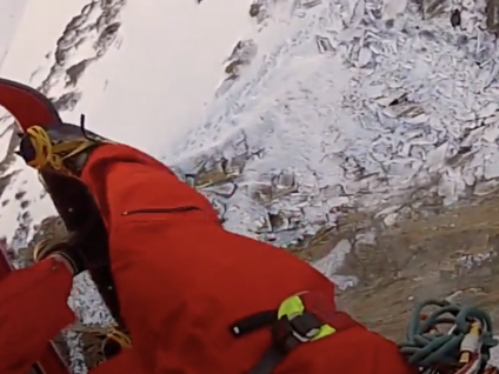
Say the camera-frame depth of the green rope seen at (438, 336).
68.1 in
